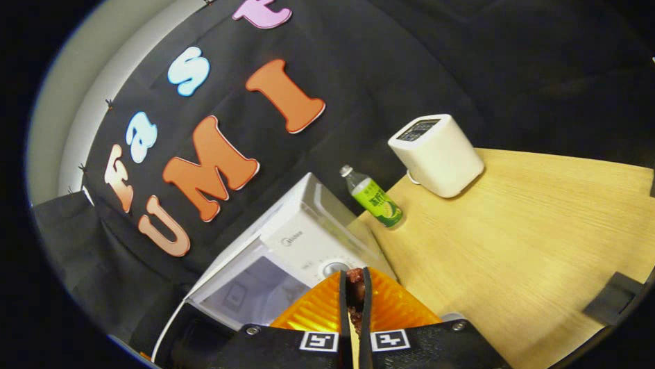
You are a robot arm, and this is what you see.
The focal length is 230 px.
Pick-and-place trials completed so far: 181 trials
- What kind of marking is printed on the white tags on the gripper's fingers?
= Black-and-white square marker patterns
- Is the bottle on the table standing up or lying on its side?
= Standing up
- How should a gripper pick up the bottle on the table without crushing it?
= Grip it gently around the middle and keep it upright while lifting.
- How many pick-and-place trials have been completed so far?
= 181 trials
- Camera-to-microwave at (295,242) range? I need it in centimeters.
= 28
